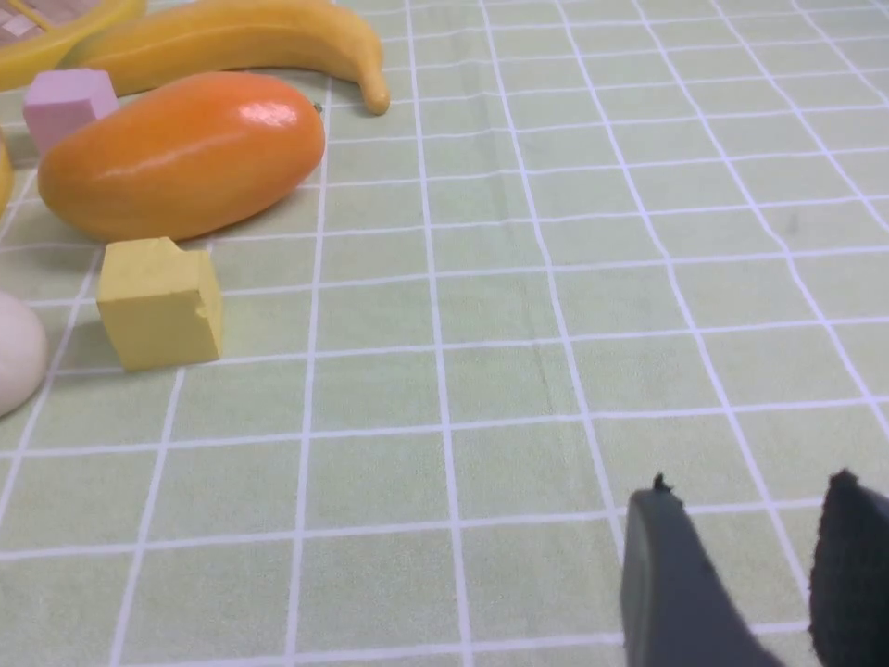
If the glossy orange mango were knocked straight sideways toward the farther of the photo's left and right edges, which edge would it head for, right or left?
right

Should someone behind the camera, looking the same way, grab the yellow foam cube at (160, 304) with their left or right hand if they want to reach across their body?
right

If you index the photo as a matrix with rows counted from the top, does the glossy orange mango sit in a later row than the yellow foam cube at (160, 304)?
no

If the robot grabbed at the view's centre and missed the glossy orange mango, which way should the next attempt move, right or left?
left

